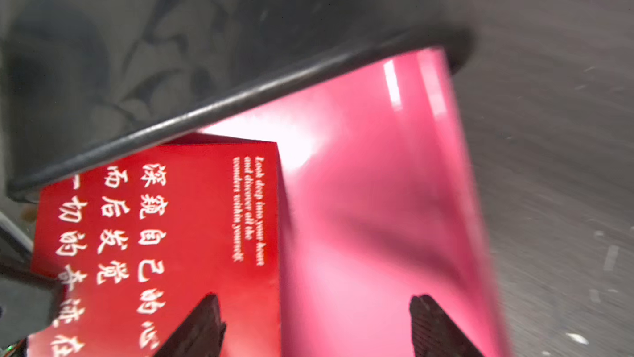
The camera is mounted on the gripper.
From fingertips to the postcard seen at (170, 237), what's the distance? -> about 8.5 cm
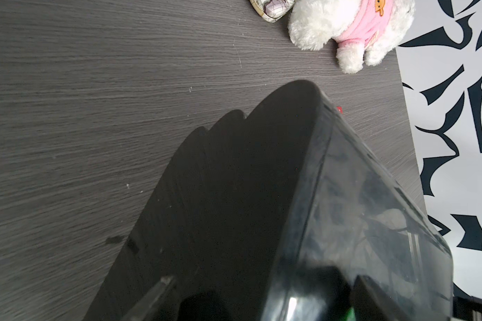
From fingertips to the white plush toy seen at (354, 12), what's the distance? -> about 42.0 cm
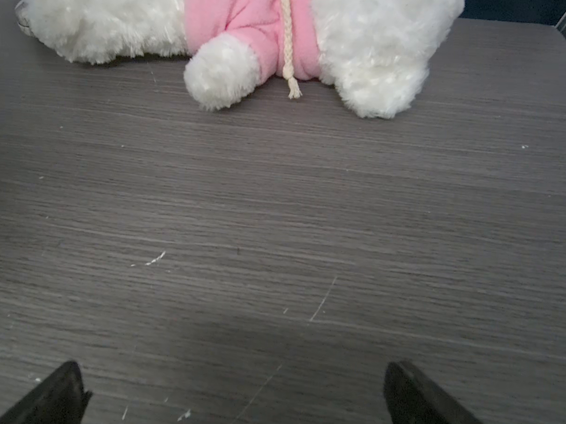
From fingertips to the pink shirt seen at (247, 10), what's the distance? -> about 21.1 cm
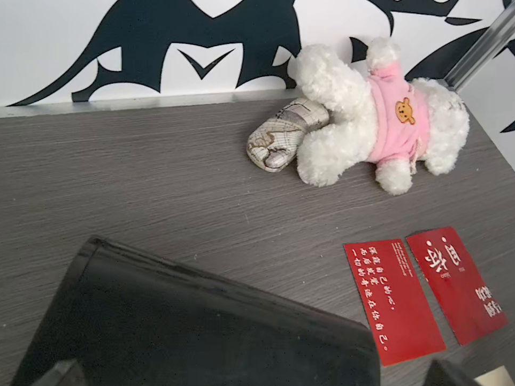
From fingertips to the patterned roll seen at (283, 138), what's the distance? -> about 42.9 cm
